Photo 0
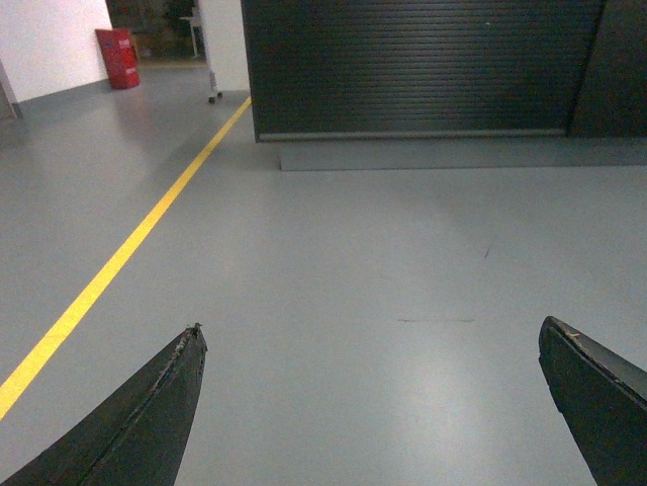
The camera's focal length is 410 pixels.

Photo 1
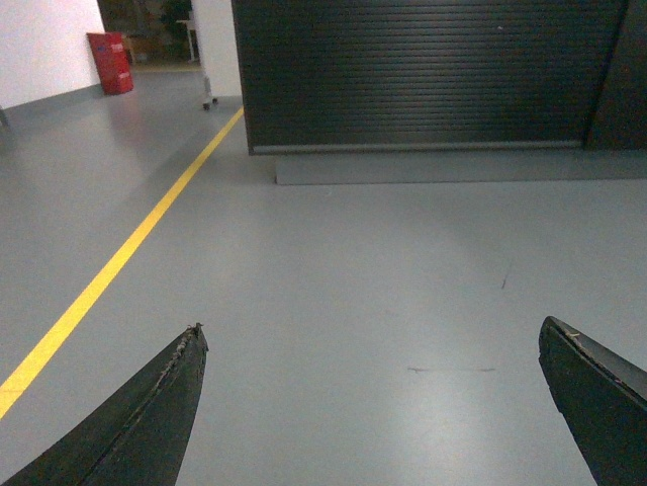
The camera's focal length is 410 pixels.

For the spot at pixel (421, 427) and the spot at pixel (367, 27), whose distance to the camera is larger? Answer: The spot at pixel (367, 27) lies farther out.
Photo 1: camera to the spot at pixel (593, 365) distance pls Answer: 8.0 centimetres.
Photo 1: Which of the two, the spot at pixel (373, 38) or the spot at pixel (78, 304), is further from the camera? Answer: I'd go with the spot at pixel (373, 38).
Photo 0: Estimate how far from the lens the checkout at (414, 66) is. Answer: About 153.5 centimetres.
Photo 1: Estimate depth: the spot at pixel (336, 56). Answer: Approximately 138.2 centimetres.
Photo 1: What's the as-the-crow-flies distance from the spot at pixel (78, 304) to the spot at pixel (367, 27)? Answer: I get 122.2 centimetres.
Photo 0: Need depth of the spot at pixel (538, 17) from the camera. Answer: Its depth is about 147.4 centimetres.
